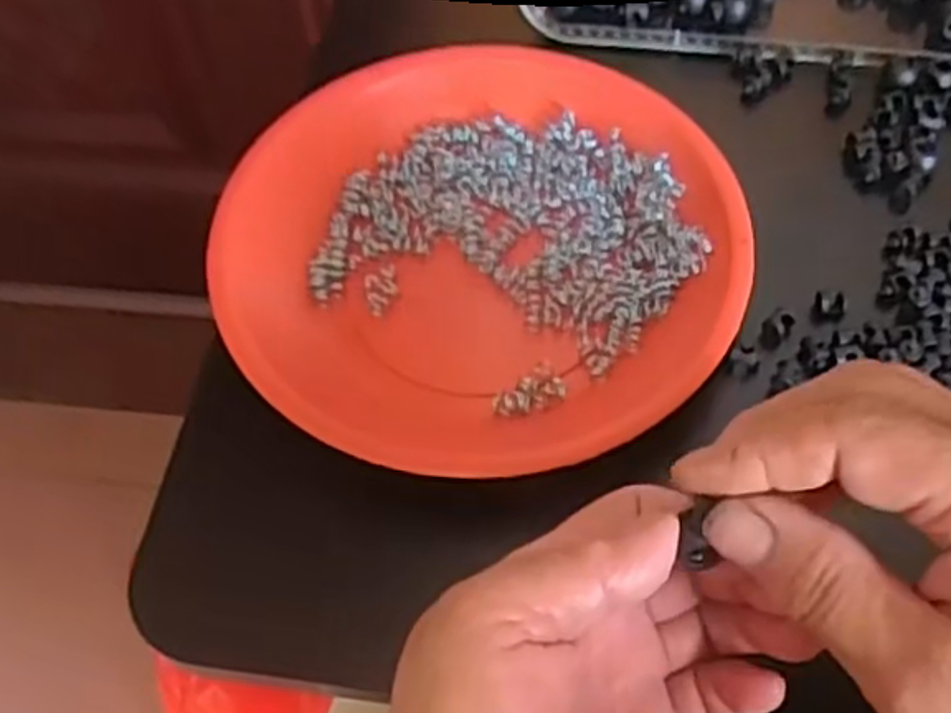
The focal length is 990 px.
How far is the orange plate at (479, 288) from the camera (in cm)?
37.7
